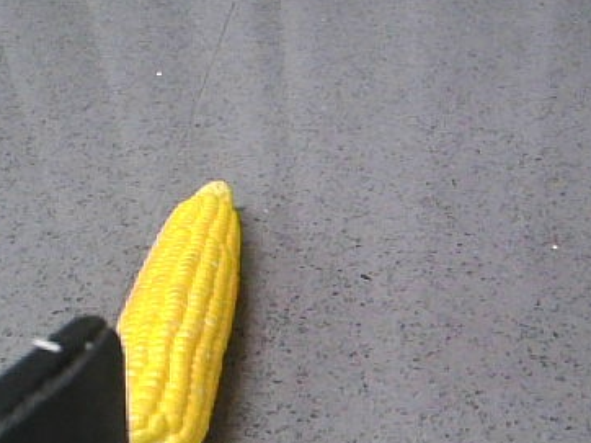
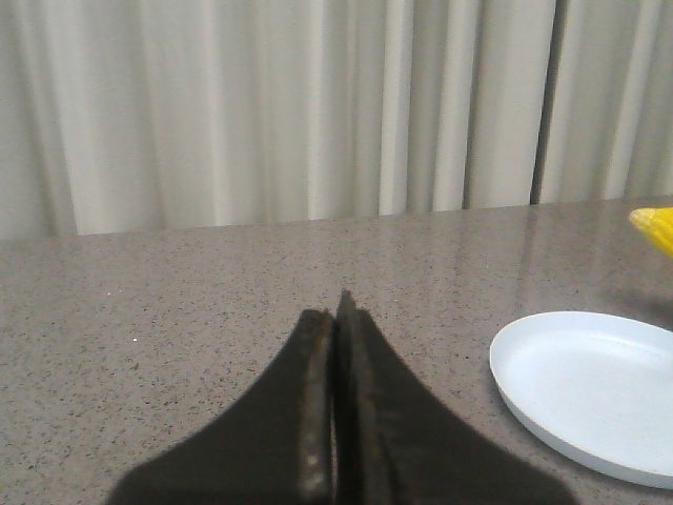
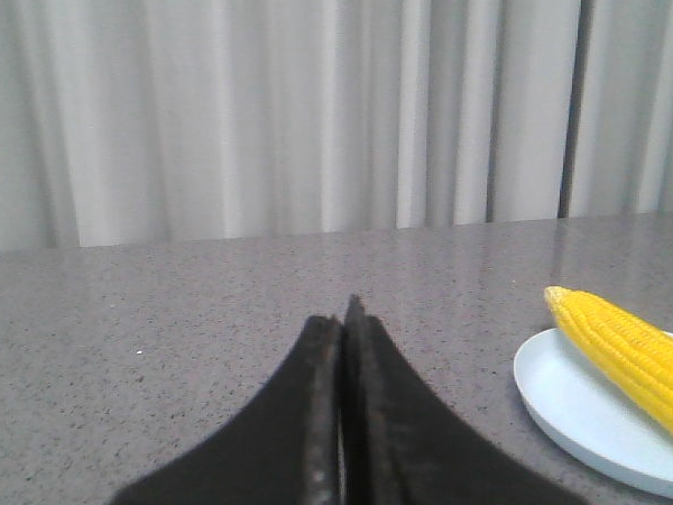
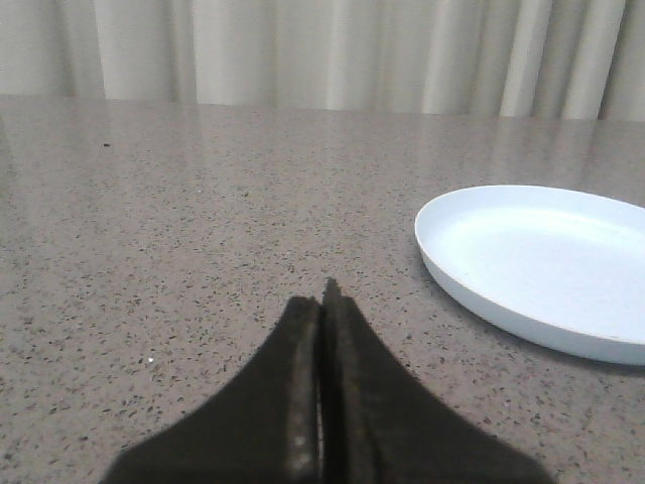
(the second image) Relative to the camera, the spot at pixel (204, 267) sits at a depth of 60 cm.
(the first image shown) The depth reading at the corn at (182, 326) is 34 cm.
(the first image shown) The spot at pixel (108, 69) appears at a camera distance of 62 cm.
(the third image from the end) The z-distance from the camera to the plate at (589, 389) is 39 cm.
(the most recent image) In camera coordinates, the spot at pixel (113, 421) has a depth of 19 cm.
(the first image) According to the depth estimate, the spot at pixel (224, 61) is 63 cm from the camera.
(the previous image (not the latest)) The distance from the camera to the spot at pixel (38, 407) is 40 cm.
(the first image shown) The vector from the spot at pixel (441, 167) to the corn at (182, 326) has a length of 22 cm.
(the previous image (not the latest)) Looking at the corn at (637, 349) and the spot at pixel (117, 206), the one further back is the spot at pixel (117, 206).
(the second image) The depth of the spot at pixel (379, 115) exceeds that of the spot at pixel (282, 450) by 67 cm.
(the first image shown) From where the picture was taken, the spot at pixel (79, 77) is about 62 cm away.
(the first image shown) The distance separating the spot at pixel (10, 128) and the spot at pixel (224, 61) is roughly 16 cm.
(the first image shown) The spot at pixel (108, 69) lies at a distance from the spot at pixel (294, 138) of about 18 cm.
